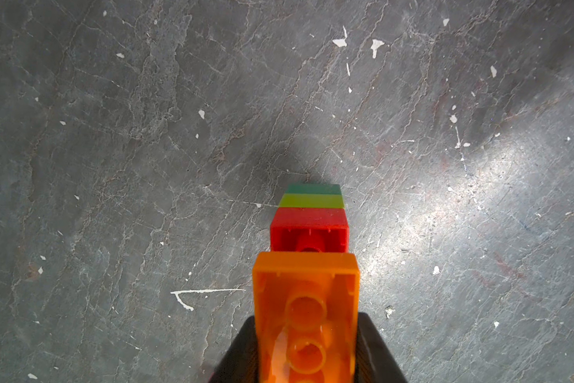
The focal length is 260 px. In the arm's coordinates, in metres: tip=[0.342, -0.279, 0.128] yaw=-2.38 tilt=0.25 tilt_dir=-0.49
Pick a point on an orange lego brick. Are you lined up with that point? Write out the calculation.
Orange lego brick: pixel (305, 285)
Where the gripper would land: (306, 333)
Error right in the picture ≈ 0.001 m
Error up in the picture ≈ 0.027 m
Picture right, in the arm's axes = (cos(yaw), sin(yaw)) = (cos(-2.38), sin(-2.38)) = (-0.724, -0.690)
Picture up, in the arm's axes = (-sin(yaw), cos(yaw)) = (0.690, -0.724)
Move = error right × picture right + error up × picture up = 0.001 × (-0.724, -0.690) + 0.027 × (0.690, -0.724) = (0.018, -0.020) m
New position = tip + move = (0.342, -0.279) + (0.018, -0.020) = (0.360, -0.299) m
Length of the move = √(0.018² + (-0.020)²) = 0.027 m
Lined up (within 0.02 m)? 0.027 ≥ 0.02, so no
